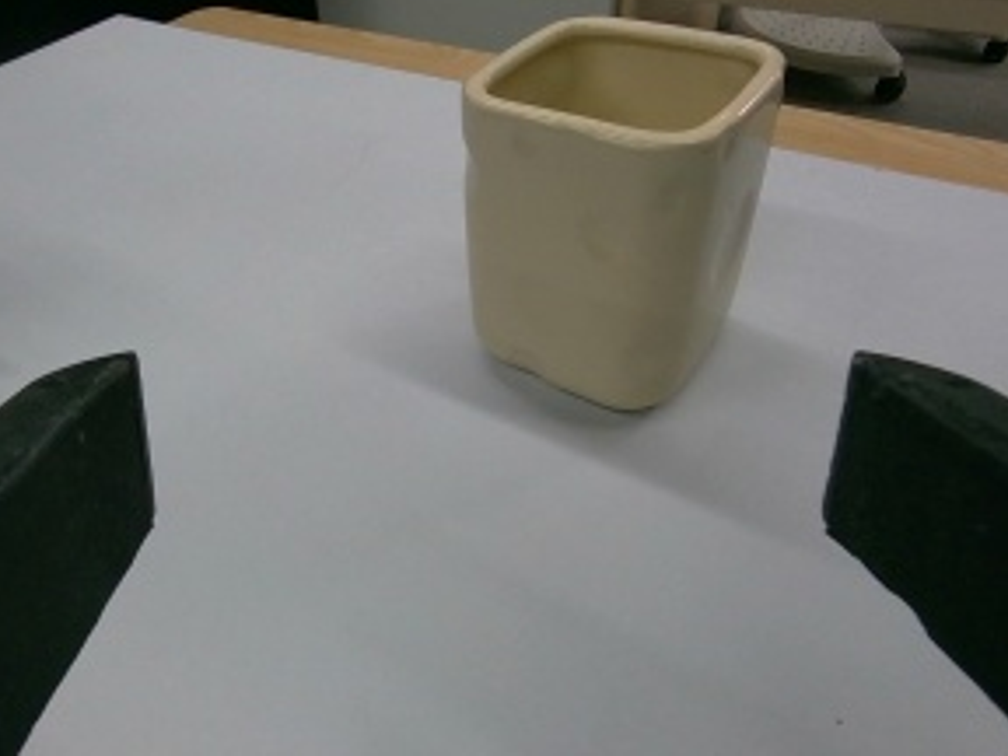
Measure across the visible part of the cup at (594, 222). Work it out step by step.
Physical span ~ 12.5 cm
Opposite edges: (559, 386), (637, 23)
Apparent span = sqrt((637 - 559)**2 + (386 - 23)**2) = 371 px
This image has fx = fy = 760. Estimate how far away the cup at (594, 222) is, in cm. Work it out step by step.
Depth = focal length * physical span / apparent span = 760 * 12.5 / 371 = 25.6 cm
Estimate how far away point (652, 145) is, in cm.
19.3
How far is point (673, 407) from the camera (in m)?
0.266
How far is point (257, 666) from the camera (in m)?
0.209
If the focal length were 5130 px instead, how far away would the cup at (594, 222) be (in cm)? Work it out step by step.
Depth = focal length * physical span / apparent span = 5130 * 12.5 / 371 = 172.8 cm
